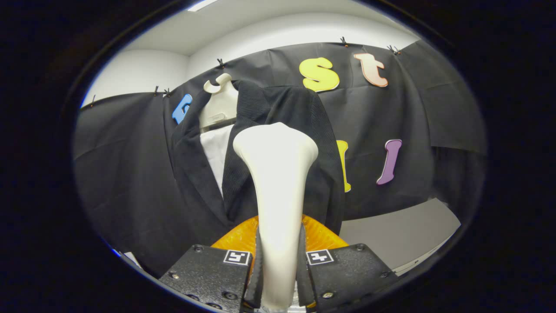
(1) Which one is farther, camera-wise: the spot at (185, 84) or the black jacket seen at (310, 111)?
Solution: the spot at (185, 84)
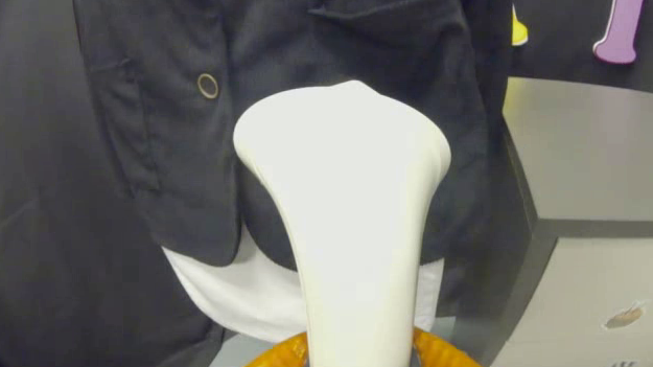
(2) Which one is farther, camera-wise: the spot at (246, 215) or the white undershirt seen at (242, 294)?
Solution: the white undershirt seen at (242, 294)
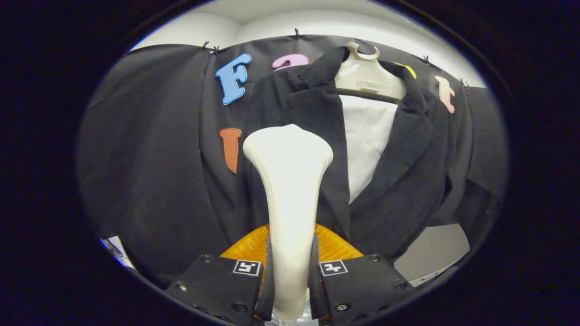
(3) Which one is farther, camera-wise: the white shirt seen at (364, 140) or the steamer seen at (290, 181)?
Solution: the white shirt
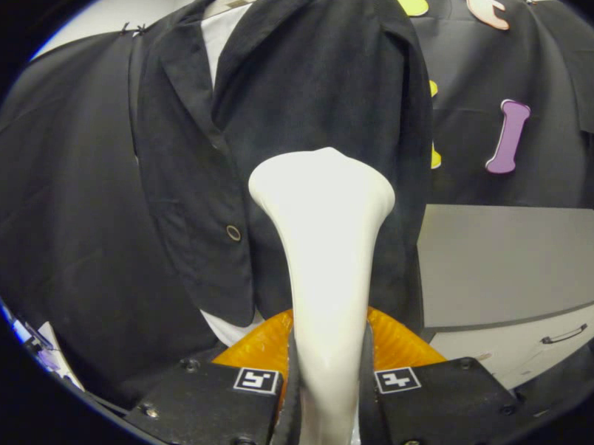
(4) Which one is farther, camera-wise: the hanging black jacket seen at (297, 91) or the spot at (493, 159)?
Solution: the spot at (493, 159)
